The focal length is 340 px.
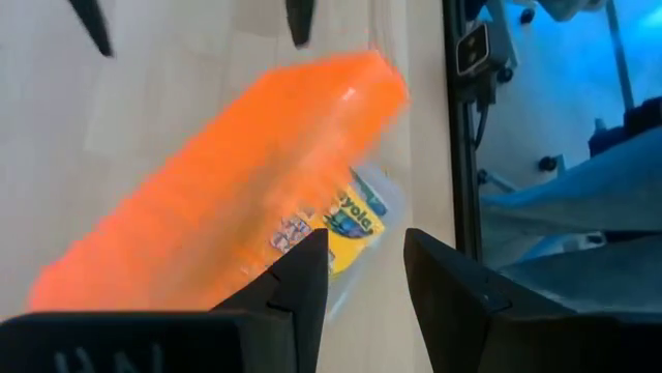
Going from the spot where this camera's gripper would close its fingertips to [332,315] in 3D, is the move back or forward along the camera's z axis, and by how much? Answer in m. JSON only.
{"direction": "forward", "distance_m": 0.174}

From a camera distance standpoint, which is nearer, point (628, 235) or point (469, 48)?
point (469, 48)

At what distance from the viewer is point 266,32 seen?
321 mm

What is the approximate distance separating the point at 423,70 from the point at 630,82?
6.985 feet

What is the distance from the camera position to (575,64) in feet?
5.543

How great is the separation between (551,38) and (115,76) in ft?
6.611

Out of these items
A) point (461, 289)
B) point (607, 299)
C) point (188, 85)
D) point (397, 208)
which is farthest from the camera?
point (607, 299)

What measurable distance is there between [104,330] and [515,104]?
5.662 ft

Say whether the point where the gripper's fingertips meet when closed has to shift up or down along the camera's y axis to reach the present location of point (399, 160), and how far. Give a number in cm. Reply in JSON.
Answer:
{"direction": "up", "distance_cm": 4.9}

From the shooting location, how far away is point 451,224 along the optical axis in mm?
338

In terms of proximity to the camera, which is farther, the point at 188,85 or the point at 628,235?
the point at 628,235

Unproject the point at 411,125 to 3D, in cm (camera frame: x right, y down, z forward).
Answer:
(8.0, -6.7, 34.9)

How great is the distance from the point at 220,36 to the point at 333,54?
0.108 meters

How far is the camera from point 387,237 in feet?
1.030

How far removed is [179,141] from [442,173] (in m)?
0.252

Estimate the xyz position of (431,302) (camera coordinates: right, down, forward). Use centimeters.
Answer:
(2.4, 2.7, 8.0)

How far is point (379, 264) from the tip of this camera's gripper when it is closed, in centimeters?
20.4

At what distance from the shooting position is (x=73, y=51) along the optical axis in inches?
10.60

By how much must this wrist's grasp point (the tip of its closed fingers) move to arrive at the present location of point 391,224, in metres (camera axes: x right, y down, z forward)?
(0.044, 0.014, 0.208)

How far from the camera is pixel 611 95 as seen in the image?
1.713 m

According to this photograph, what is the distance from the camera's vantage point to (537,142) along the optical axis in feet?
4.845

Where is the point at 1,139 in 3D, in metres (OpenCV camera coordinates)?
(-0.243, -0.037, 0.243)

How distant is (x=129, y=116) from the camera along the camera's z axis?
271 mm

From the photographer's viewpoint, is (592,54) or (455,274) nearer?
(455,274)

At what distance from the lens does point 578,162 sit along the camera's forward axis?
1529 mm

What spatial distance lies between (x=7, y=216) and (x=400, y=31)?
386 millimetres

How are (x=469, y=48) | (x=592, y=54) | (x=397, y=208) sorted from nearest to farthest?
(x=397, y=208) → (x=469, y=48) → (x=592, y=54)
